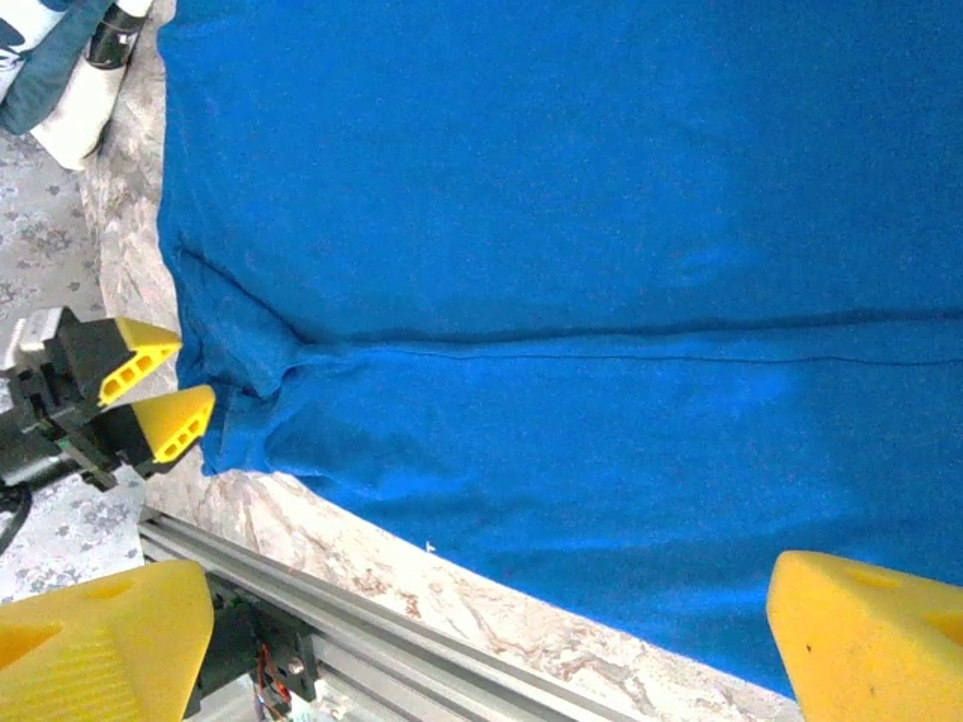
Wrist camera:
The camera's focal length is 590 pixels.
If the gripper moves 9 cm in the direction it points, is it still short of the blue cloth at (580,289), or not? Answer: Yes.
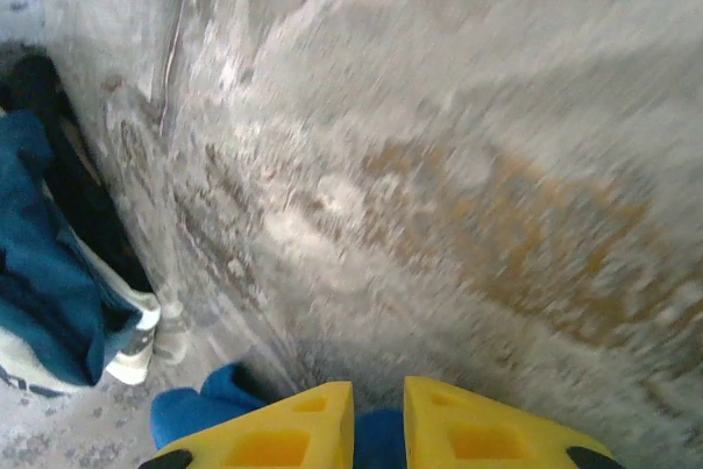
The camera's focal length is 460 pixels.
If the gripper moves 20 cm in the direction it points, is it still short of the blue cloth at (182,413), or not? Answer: No.
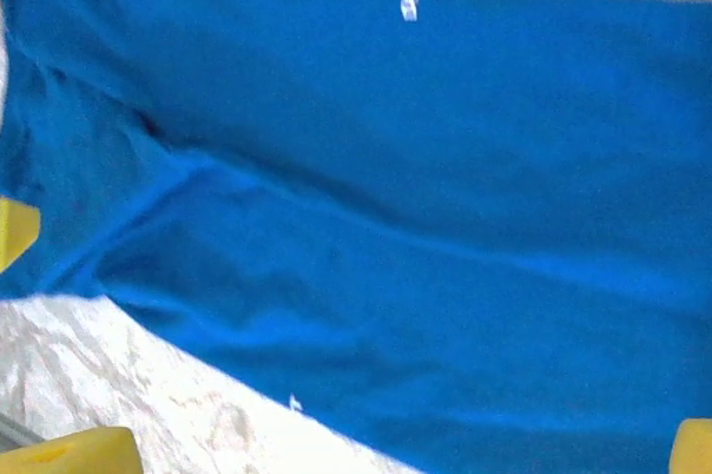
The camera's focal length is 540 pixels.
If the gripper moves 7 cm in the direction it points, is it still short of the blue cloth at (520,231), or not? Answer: Yes.
